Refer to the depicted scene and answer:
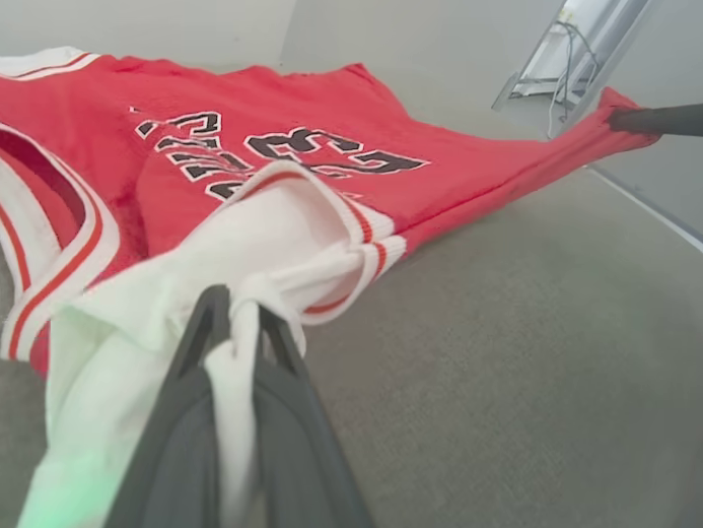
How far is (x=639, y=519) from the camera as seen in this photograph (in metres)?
0.268

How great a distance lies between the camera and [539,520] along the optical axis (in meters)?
0.242

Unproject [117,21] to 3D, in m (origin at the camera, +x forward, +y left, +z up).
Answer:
(0.563, 0.291, 0.306)

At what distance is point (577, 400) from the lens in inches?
12.10

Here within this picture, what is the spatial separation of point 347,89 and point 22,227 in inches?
13.38

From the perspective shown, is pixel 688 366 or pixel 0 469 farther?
pixel 688 366

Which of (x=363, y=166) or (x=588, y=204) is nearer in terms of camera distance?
(x=363, y=166)

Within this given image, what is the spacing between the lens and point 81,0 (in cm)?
51.2

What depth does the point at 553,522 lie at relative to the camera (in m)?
0.244

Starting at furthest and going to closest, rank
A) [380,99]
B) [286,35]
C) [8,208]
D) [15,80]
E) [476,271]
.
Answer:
[286,35], [380,99], [476,271], [15,80], [8,208]

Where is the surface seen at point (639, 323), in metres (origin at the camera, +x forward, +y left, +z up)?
(0.395, -0.196, -0.040)

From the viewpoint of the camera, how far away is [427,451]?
9.22 inches

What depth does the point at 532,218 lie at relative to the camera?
16.77 inches

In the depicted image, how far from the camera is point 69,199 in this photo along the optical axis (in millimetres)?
194

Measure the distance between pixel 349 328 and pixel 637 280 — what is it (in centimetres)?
28.6

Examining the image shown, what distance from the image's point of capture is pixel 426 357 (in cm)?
26.9

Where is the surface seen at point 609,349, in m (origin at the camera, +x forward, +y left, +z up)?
(0.356, -0.158, -0.053)

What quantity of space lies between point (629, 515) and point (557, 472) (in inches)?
1.45

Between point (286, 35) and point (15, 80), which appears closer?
point (15, 80)

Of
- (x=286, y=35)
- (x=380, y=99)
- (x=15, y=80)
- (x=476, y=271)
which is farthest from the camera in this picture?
(x=286, y=35)

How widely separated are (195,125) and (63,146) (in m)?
0.092

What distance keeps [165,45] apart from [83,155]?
0.483 meters

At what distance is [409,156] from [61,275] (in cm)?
26.0
